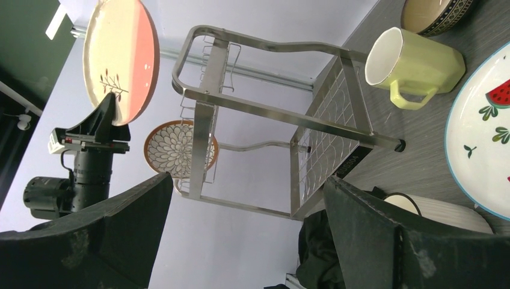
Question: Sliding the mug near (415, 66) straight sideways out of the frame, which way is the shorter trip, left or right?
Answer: right

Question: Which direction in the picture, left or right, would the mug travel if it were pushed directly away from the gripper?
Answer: right

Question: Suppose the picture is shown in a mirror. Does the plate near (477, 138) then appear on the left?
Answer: yes

